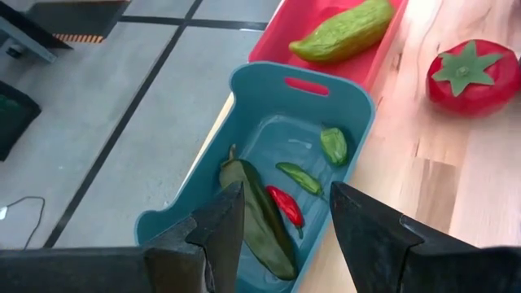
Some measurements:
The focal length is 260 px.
- Say how the jaws should travel, in their own frame, to arrive at the pale green vegetable at pixel (342, 32). In inches, please.
- Move the gripper 3.0 inches right, 3.0 inches up and 8.7 inches forward.
- Compute the distance along the gripper's forward axis from the finger tips to the teal basket at pixel (301, 163). In inches, please.
- Approximately 6.5 inches.
- Operator question: is the teal basket at pixel (301, 163) on the right of the gripper?
- yes
